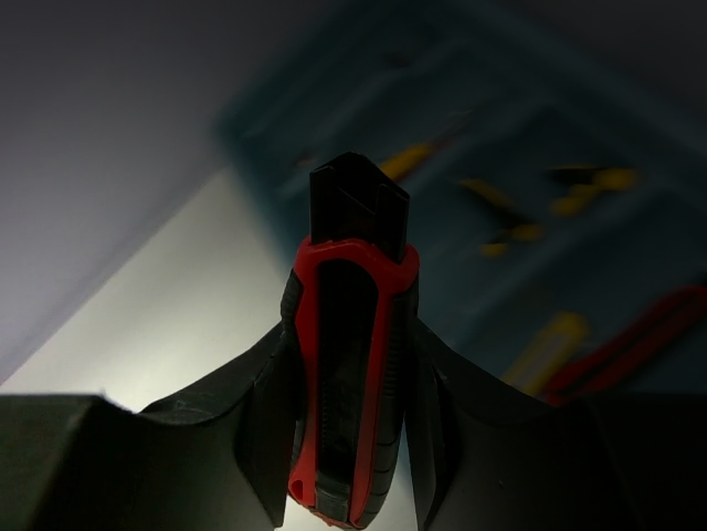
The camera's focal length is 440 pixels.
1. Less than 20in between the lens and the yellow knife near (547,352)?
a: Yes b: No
a: Yes
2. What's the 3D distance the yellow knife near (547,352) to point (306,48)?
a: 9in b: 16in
b: 16in
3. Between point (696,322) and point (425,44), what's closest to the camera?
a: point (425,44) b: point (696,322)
b: point (696,322)
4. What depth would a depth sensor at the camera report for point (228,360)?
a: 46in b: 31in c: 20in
c: 20in
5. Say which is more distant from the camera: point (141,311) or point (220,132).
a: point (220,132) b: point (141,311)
b: point (141,311)
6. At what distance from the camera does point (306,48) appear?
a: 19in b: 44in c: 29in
a: 19in
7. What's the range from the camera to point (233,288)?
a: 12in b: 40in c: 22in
c: 22in
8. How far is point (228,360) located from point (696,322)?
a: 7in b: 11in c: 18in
c: 18in
